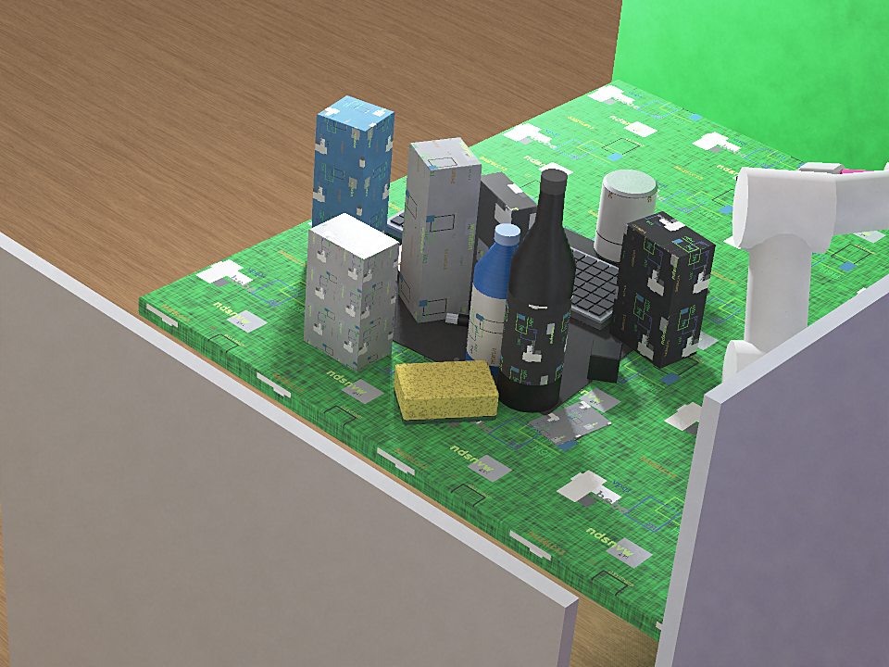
Query: Looking at this photo, what's the depth of the sponge near 445,392? No need to be exact. Reply in plain English.
Result: From the lens, the sponge near 445,392 is about 2.3 m away.
